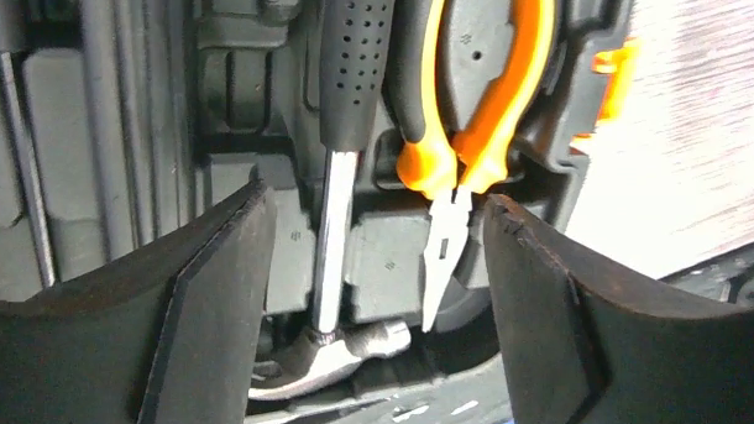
[request] Operator question: is the pliers at (427, 163) to the gripper's left in this view?
[reply] No.
[request] From the tips of the fingers, how far forward along the approach axis is the pliers at (427, 163)?
[reply] About 29 millimeters.
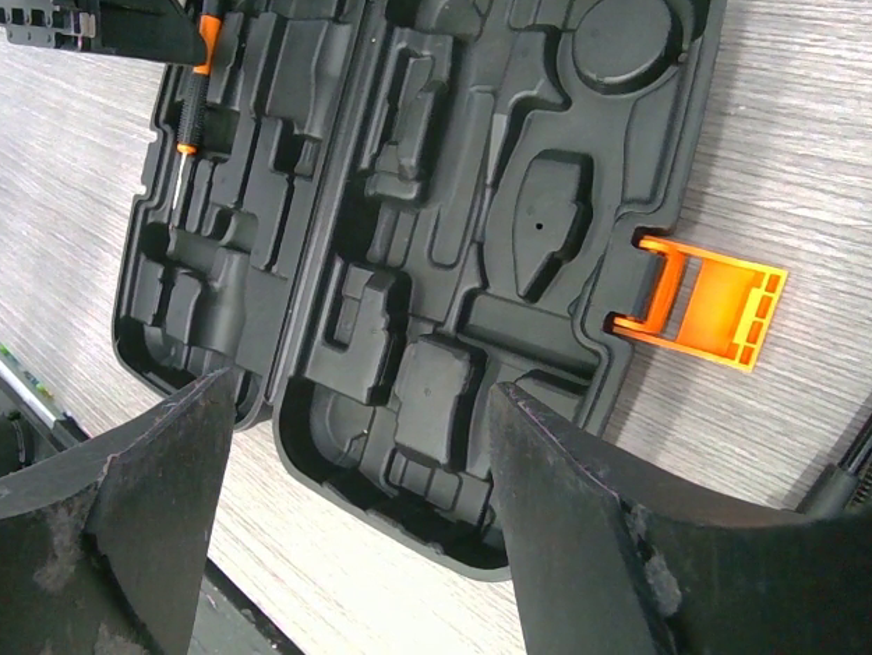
[request] Operator question: is the large orange-and-black screwdriver at (191, 148) to the gripper's left in this view?
[reply] Yes.
[request] From the tips of the fingers, how far forward along the approach axis is the black knurled grip at (196, 81)?
[reply] About 250 millimeters.
